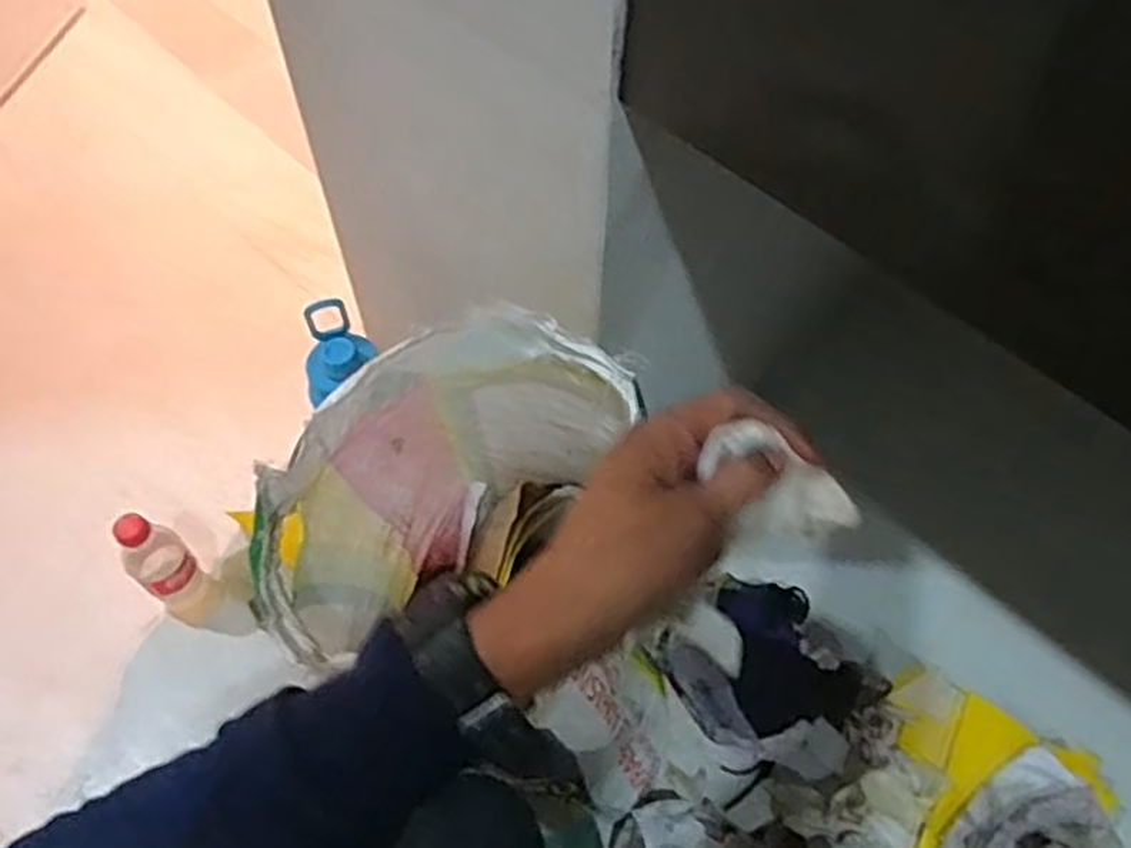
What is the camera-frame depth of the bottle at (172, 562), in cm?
89.9
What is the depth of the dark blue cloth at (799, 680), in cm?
90.2
